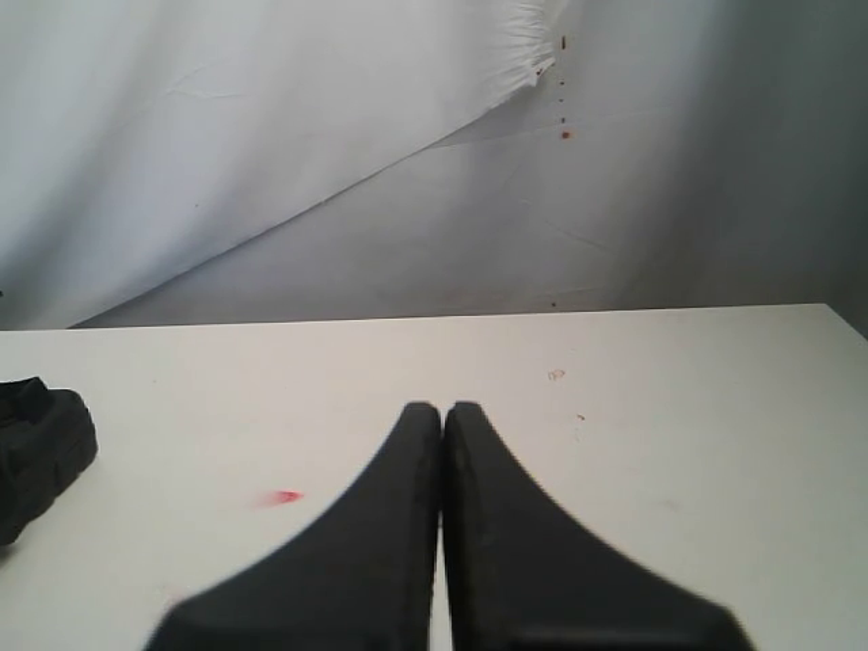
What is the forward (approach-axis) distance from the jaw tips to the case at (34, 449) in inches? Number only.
10.5
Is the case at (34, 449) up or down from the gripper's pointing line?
down
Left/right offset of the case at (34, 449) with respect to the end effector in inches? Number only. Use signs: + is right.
-9.8
